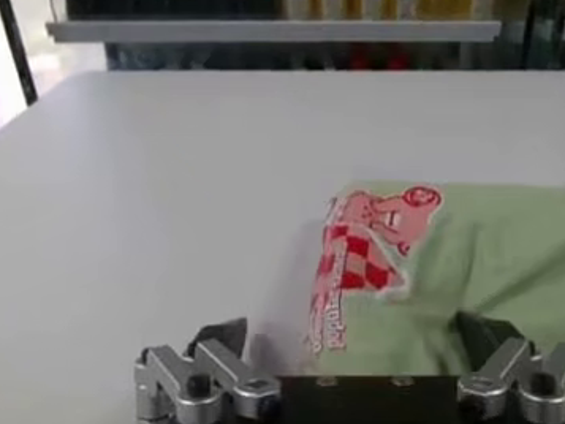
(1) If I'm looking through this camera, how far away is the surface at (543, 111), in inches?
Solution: about 17.7 in
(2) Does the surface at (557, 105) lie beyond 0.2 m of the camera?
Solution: yes
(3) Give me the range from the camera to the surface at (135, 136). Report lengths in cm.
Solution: about 42.9 cm
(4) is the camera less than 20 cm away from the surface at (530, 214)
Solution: no
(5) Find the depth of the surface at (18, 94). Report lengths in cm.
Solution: about 184.6 cm
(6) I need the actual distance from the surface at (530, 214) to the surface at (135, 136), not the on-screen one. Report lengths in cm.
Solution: about 30.2 cm
